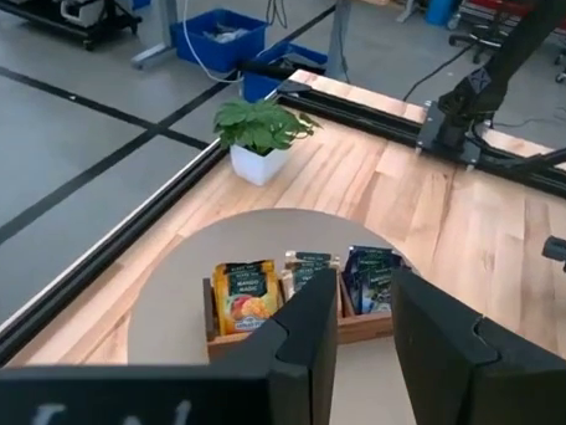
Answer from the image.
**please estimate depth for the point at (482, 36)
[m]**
3.56

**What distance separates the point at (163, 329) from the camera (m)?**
0.47

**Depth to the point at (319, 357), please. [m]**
0.07

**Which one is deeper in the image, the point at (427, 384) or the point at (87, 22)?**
point at (87, 22)

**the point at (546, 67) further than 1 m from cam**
Yep.

